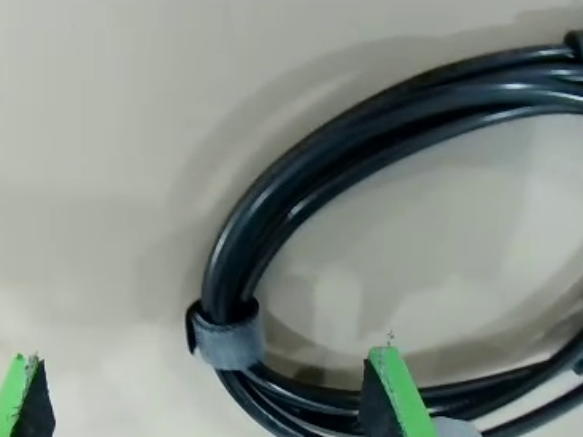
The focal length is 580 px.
Camera distance of the point at column 308, row 247?
(A) 159 millimetres
(B) 93 millimetres
A
Of the point at column 278, row 45 and the point at column 461, row 334, is the latter farther from the camera?
(A) No
(B) Yes
B
Compare the point at column 512, row 307 with the point at column 571, row 18: which one is closer to the camera?
(A) the point at column 512, row 307
(B) the point at column 571, row 18
B
Depth of the point at column 577, row 19 from the viewer?
(A) 567 millimetres
(B) 75 millimetres
(C) 289 millimetres
(D) 147 millimetres
D
depth from camera for the point at column 45, row 345
(A) 160 millimetres
(B) 263 millimetres
A
